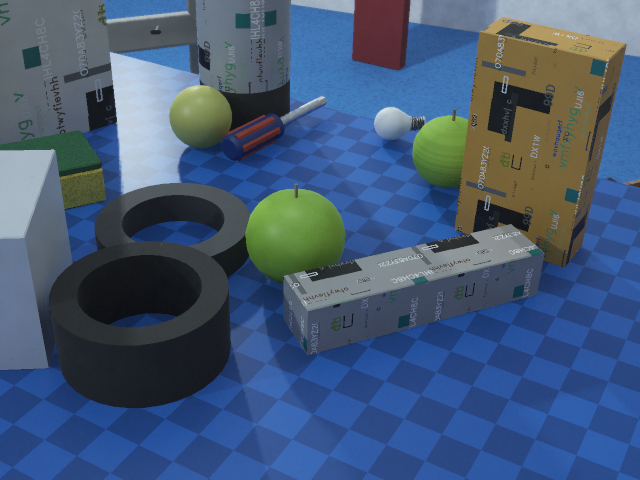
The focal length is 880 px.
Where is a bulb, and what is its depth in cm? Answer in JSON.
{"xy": [396, 123], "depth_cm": 81.5}
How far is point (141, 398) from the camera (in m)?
0.521
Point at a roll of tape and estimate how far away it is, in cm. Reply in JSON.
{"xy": [147, 351], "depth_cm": 50.3}
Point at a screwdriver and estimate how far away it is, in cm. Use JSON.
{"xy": [263, 131], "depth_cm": 79.8}
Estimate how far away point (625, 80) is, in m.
3.057
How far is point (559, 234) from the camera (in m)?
0.650
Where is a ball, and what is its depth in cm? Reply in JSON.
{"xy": [200, 116], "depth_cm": 77.4}
